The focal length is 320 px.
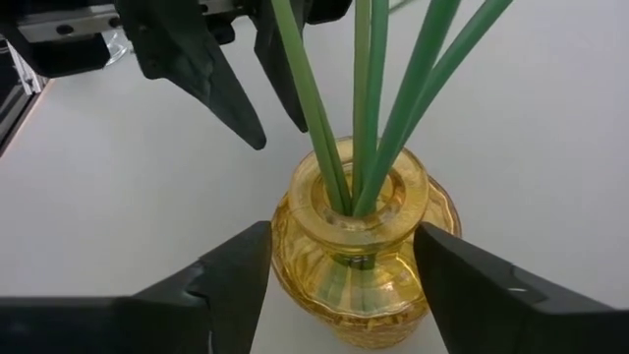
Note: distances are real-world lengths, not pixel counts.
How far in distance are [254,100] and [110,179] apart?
14.7cm

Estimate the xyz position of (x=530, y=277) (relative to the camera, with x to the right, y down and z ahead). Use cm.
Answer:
(4.6, 2.2, 6.8)

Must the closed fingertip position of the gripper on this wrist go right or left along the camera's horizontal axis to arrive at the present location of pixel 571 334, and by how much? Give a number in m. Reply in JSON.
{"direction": "right", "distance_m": 0.029}

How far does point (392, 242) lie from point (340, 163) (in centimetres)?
2.8

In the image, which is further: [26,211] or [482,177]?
[26,211]

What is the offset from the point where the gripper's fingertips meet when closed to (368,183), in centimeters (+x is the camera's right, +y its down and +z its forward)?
(0.5, -1.7, -1.6)

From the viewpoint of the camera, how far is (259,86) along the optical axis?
32.6 cm

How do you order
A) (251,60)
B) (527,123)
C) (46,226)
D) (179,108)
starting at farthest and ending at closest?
1. (251,60)
2. (179,108)
3. (46,226)
4. (527,123)

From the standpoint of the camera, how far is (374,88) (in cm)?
9.0

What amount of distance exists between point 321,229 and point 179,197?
19.2 cm

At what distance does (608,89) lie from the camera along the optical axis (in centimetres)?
24.2

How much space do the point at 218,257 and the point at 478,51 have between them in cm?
31.8

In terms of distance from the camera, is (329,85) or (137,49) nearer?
(137,49)

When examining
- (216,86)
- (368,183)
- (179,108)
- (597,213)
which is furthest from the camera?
(179,108)

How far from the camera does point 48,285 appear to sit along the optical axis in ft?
0.728

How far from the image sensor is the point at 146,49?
158 millimetres

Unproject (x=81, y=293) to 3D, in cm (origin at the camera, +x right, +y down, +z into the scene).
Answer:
(-16.0, 7.8, 21.3)

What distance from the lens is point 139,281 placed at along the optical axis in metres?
0.211

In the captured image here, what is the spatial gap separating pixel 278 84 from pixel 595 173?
206 millimetres

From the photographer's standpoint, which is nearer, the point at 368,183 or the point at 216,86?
the point at 368,183

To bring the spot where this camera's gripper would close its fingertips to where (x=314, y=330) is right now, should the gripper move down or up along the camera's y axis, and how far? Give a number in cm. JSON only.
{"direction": "down", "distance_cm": 6.4}

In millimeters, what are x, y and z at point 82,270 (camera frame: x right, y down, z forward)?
(-167, 66, 224)

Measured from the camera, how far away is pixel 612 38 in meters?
0.276

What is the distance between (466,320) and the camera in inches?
2.99

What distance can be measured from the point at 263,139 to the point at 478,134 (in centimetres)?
17.0

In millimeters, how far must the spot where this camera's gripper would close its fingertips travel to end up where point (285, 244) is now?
24

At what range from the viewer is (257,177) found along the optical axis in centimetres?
25.0
